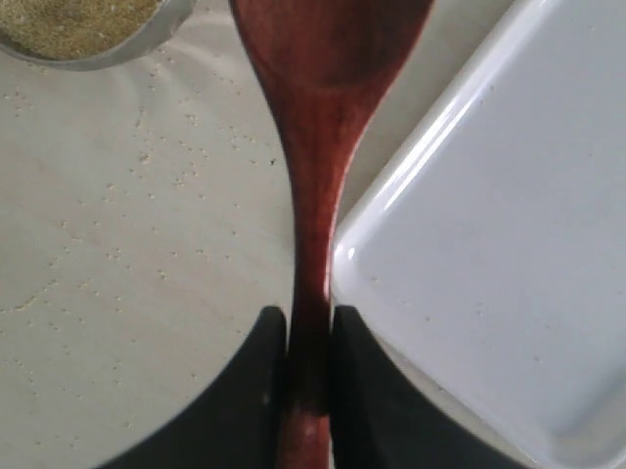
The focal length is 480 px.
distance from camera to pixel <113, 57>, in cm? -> Approximately 23.4 centimetres
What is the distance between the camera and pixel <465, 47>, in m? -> Approximately 0.265 metres
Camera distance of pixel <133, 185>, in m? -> Approximately 0.303 metres
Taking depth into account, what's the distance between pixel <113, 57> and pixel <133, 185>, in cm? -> Approximately 9.2 centimetres
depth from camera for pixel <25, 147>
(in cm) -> Approximately 31.3 centimetres
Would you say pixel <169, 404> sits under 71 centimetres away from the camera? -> Yes
